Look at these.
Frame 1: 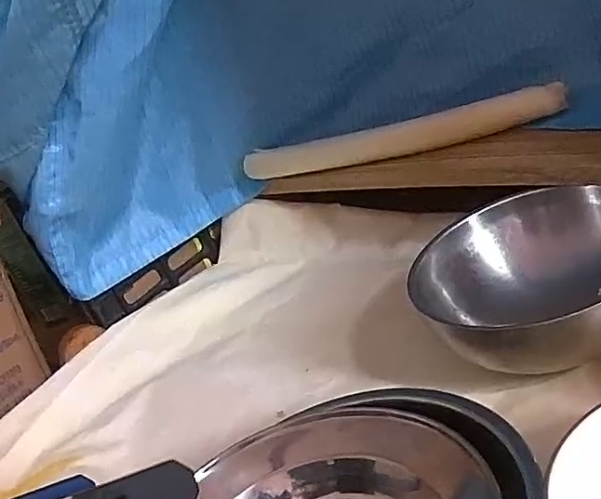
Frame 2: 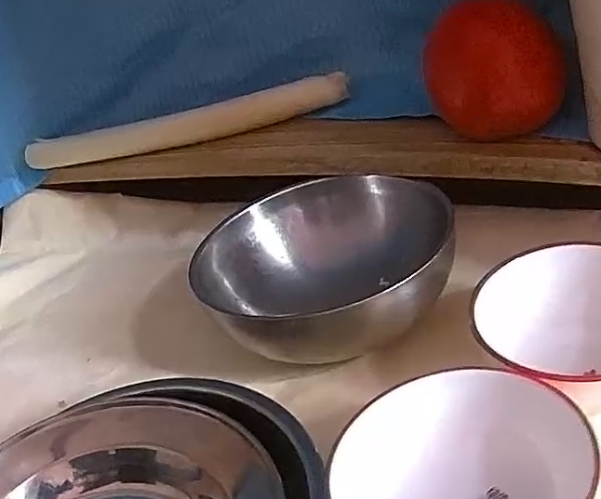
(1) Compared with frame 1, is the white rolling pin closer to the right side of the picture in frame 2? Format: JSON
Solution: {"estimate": "no"}
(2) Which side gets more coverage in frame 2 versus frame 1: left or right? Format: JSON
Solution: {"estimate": "right"}
